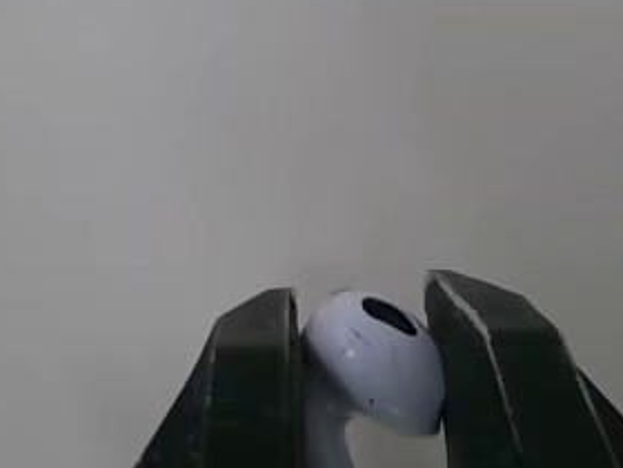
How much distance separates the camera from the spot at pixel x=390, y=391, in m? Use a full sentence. The spot at pixel x=390, y=391 has a depth from the camera of 0.085 metres.
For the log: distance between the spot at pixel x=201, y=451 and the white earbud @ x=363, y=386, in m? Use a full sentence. Between the spot at pixel x=201, y=451 and the white earbud @ x=363, y=386, the distance is 0.022 metres.
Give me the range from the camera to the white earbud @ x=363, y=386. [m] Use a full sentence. The estimated depth of the white earbud @ x=363, y=386 from the camera is 0.086 metres.
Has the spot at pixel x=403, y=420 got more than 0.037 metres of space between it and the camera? Yes.
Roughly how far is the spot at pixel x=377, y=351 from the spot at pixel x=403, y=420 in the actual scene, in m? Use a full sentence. The actual distance between the spot at pixel x=377, y=351 and the spot at pixel x=403, y=420 is close to 0.007 metres.
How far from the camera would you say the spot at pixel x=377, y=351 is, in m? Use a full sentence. In camera coordinates, the spot at pixel x=377, y=351 has a depth of 0.086 metres.
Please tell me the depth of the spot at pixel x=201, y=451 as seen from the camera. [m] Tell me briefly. The depth of the spot at pixel x=201, y=451 is 0.069 metres.
